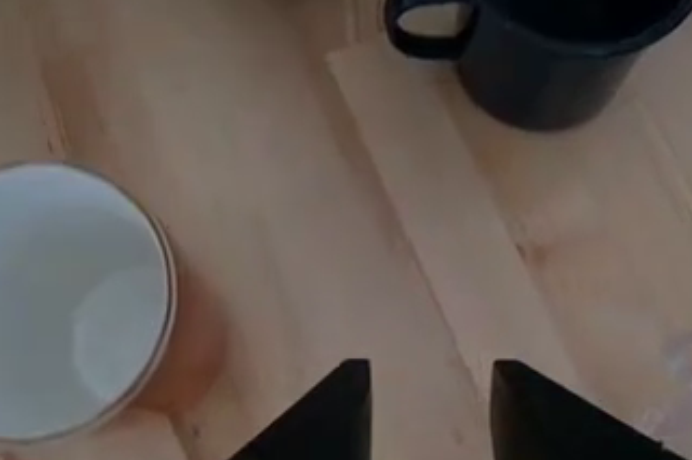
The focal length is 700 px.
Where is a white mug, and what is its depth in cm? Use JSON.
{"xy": [31, 290], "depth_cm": 22.8}
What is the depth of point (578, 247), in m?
0.342
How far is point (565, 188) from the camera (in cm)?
34.9
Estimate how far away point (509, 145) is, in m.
0.354
